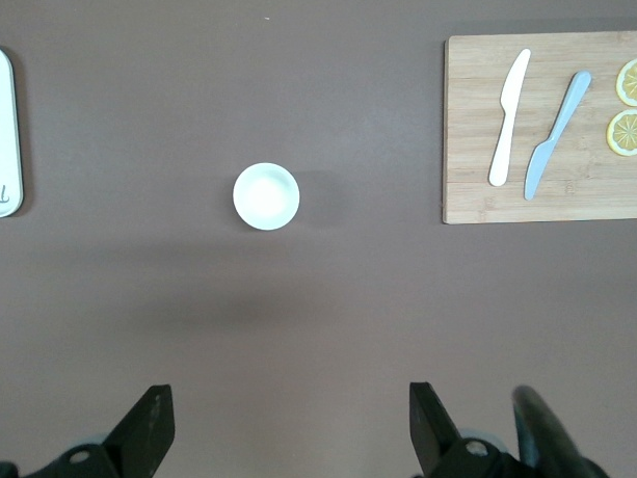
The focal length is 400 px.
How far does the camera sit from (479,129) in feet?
1.710

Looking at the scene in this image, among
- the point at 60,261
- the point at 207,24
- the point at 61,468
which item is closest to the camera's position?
the point at 61,468

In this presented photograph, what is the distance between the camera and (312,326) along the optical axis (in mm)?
568

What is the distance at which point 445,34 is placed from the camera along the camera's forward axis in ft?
1.698

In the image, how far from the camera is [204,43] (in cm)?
51.3

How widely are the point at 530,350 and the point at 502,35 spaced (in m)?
0.432

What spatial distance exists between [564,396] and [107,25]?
0.816 metres

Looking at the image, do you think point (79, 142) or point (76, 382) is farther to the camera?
point (76, 382)

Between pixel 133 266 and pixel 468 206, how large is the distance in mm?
462

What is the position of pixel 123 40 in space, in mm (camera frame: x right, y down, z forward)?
(-250, -254, 511)

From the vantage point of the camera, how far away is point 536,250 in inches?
22.02

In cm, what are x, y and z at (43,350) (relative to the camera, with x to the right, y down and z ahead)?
(-39.3, 16.0, 56.6)

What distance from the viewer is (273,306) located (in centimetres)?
56.3

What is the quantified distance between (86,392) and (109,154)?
0.344 m

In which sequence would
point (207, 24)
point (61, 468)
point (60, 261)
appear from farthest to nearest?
point (60, 261) > point (207, 24) > point (61, 468)

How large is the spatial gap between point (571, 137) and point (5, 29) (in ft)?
2.426

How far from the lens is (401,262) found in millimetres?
558

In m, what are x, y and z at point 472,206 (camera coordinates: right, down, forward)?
(0.204, -0.043, 0.534)

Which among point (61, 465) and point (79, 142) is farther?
point (79, 142)

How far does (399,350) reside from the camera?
22.67 inches

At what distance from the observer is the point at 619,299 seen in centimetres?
57.2

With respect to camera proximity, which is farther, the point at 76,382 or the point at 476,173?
the point at 76,382

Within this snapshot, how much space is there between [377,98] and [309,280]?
26.0 cm
